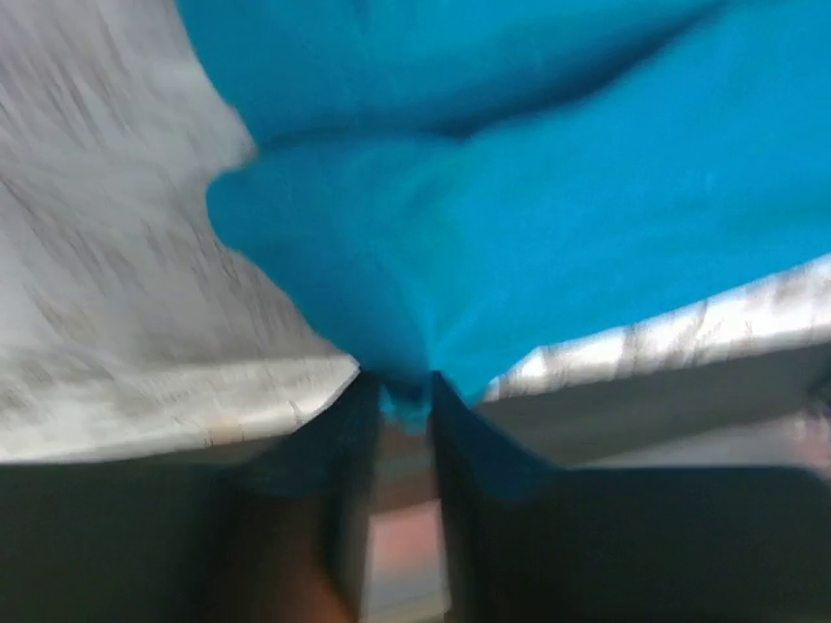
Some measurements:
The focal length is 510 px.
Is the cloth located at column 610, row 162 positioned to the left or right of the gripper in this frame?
Right.
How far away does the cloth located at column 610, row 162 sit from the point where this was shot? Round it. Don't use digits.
Five inches.
